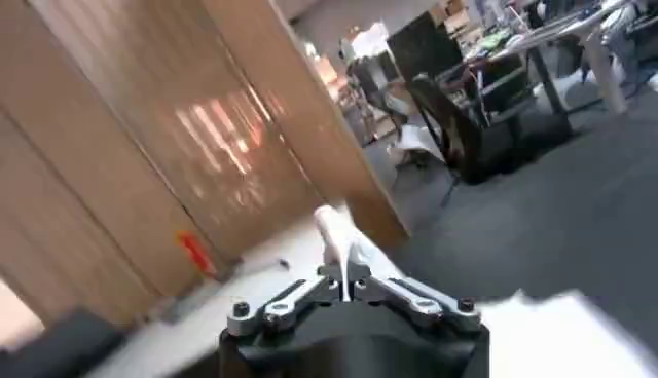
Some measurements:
Kindly provide the distance between pixel x=78, y=142 and pixel x=604, y=74. Measure in cm. Reply in plain English.
It comes to 242 cm.
Depth-wise, how much farther is pixel x=78, y=142 than pixel x=633, y=255? Measure in cm. Reply in plain English.
That's about 103 cm.
What's the straight distance from pixel x=180, y=152 over to pixel x=633, y=255? Measure in cm. Reply in plain English.
My estimate is 139 cm.
Work out how far pixel x=83, y=249 is from the camera's viewpoint. Measure in cm. Reply in plain English.
It's roughly 160 cm from the lens.
